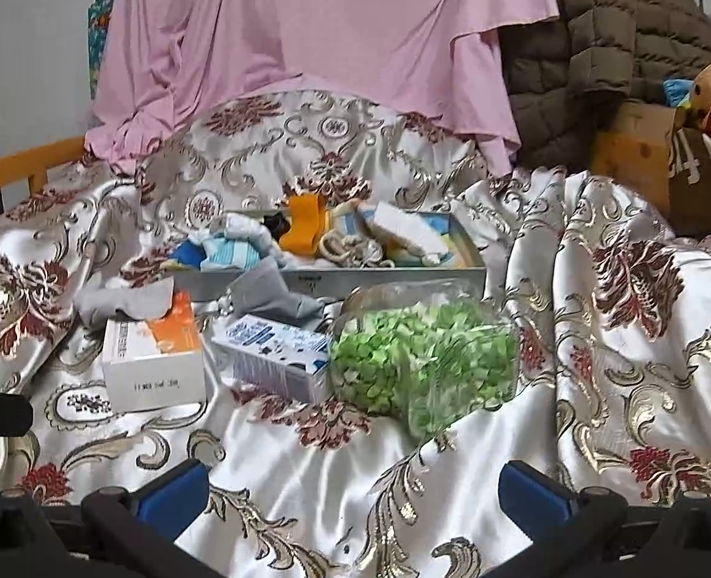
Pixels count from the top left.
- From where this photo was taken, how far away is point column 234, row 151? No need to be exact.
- roughly 78 cm
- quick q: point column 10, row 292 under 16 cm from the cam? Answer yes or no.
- no
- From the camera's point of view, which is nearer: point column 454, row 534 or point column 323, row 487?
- point column 454, row 534
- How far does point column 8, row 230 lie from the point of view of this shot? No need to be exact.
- roughly 43 cm
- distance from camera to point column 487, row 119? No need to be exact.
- roughly 87 cm
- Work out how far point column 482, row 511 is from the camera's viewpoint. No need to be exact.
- roughly 23 cm
